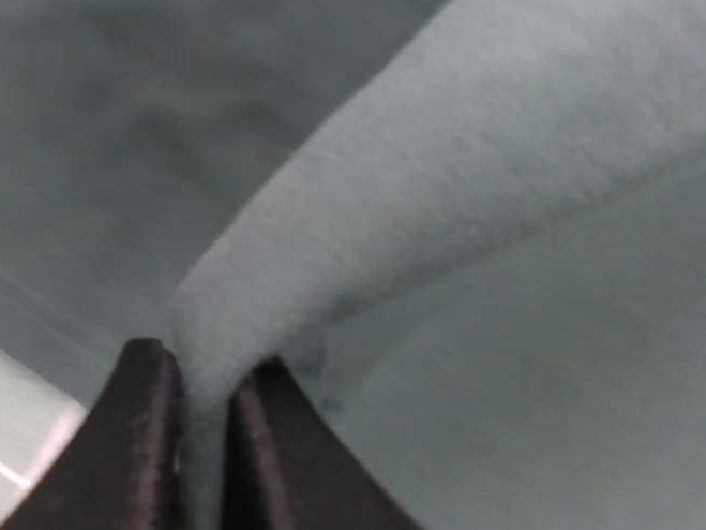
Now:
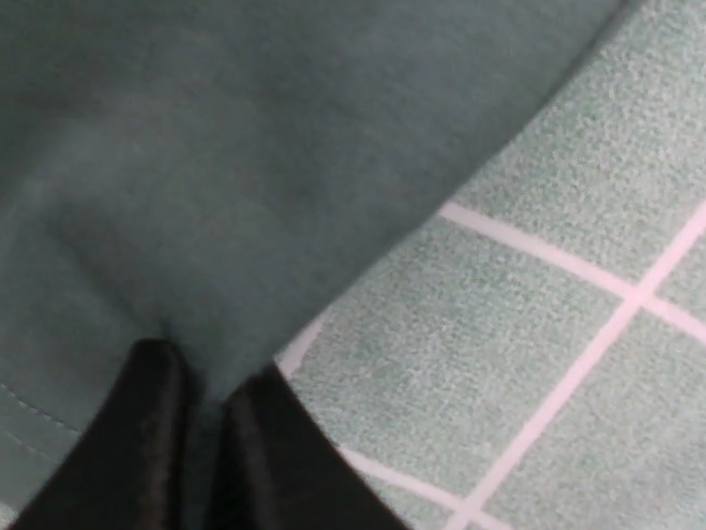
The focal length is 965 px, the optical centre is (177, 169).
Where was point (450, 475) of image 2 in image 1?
out of view
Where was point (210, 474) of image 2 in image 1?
on the gripper
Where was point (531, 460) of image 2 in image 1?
out of view
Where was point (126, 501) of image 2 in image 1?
on the gripper
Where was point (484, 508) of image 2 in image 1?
out of view
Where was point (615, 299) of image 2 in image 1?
out of view
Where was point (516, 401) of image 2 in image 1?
out of view
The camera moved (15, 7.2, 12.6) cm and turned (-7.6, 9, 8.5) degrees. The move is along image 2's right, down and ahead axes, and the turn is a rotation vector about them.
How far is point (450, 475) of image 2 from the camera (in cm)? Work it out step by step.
Same point in image 1: out of view, so can't triangulate
Estimated depth ≈ 16.4 cm
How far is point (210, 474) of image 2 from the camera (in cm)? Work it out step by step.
Same point in image 1: it moves with the camera, so can't triangulate
Estimated depth ≈ 10.1 cm
